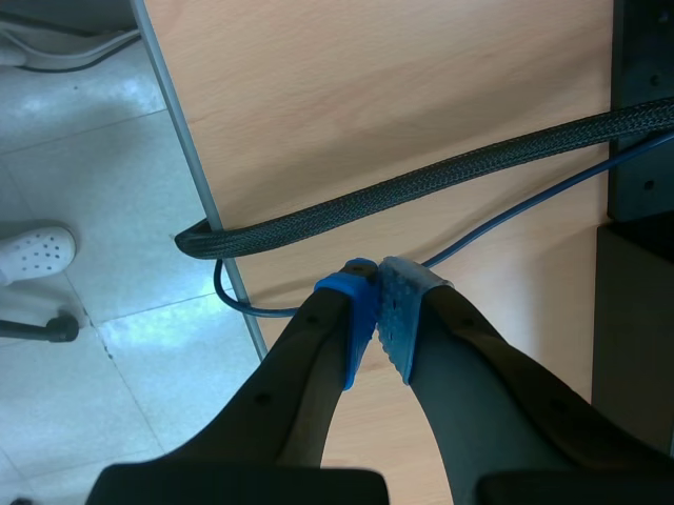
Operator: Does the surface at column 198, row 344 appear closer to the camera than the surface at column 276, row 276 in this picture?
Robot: nope
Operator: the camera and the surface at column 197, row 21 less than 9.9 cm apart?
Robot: nope
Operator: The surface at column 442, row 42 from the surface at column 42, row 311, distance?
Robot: 124.7 cm
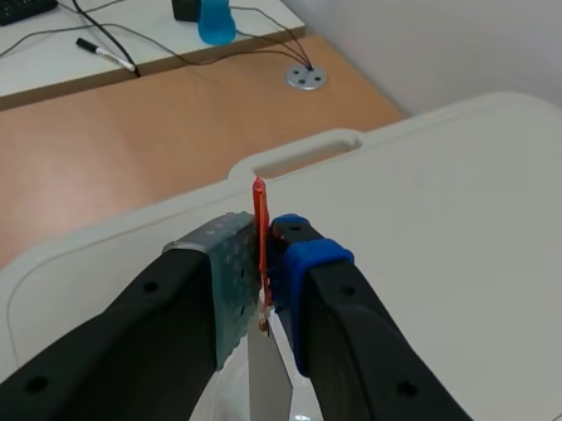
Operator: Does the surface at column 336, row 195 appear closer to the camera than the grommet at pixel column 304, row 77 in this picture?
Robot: yep
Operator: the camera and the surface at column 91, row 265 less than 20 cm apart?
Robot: nope
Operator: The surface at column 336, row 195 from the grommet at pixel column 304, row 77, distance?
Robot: 53.5 cm
